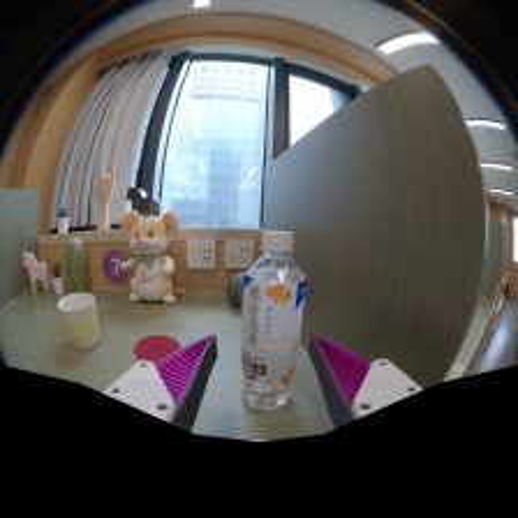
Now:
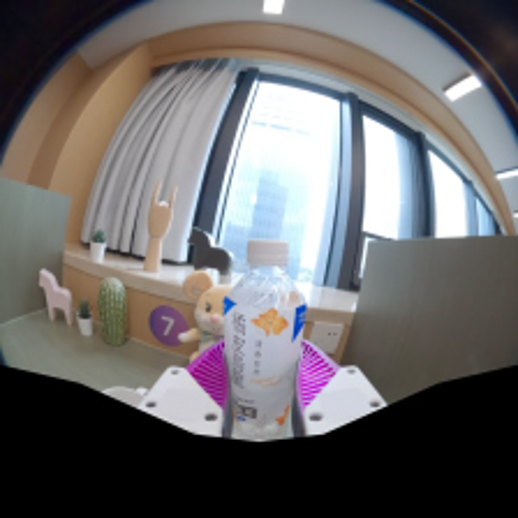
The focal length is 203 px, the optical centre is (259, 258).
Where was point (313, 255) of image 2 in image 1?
[247, 202]
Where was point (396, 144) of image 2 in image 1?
[327, 97]
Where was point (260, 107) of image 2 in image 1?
[191, 83]
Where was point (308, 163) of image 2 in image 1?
[236, 122]
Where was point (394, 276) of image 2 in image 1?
[279, 187]
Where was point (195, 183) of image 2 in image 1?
[133, 156]
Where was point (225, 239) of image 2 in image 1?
[165, 196]
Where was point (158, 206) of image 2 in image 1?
[103, 178]
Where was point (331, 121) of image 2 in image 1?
[259, 84]
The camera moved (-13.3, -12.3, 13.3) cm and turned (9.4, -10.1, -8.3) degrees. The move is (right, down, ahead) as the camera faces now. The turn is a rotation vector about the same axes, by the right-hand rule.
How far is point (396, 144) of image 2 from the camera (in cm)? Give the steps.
Same point in image 1: (327, 97)
Lens distortion: too large to triangulate
Estimated depth ~ 113.7 cm
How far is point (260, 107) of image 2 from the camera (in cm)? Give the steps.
Same point in image 1: (191, 83)
Lens distortion: too large to triangulate
Estimated depth ~ 109.5 cm
